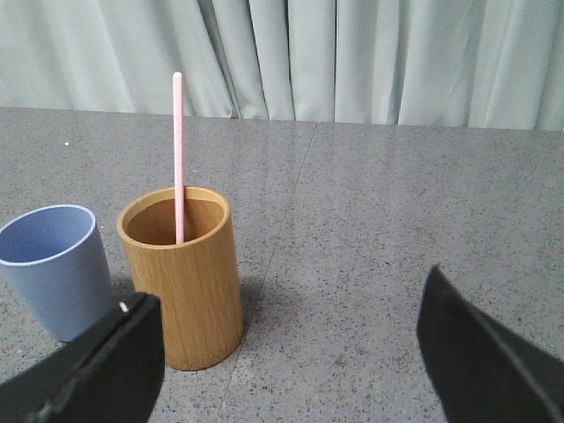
Question: Is the chopstick at x=178, y=159 less than 20 inches away from the gripper tips or not? (yes/no)
Answer: Yes.

